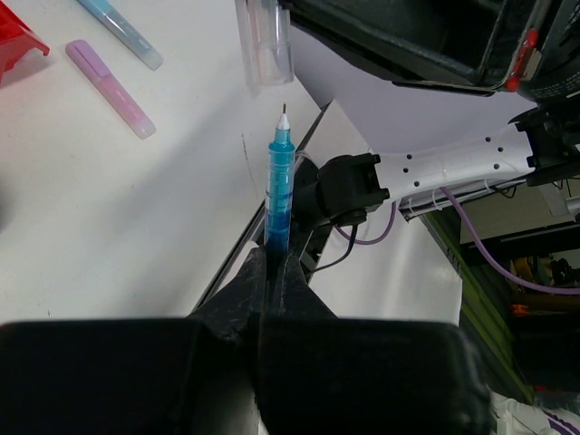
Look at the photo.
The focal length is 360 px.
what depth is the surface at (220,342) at 4.4 centimeters
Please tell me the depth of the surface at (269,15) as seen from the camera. 9.7 centimeters
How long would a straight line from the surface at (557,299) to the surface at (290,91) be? 409.9 centimeters
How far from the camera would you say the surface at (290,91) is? 63.7 centimeters
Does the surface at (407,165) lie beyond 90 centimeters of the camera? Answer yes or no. no
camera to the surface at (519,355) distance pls 355.4 centimeters
